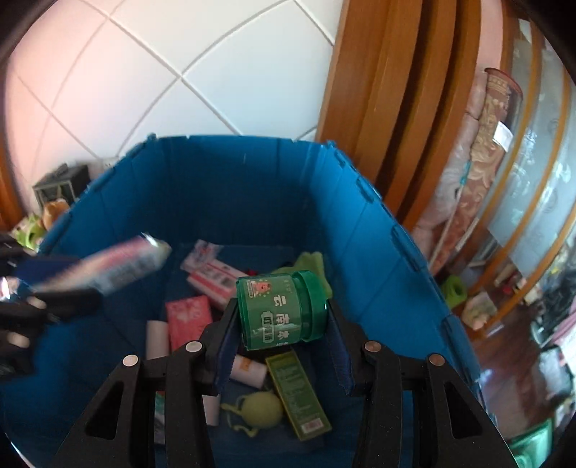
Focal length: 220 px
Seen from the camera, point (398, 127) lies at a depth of 54.9 centimeters.
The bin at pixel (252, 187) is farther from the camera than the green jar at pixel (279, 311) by 39.2 centimeters.
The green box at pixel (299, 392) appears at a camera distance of 29.0 centimeters.
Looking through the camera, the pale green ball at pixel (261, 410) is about 26.8 centimeters away.
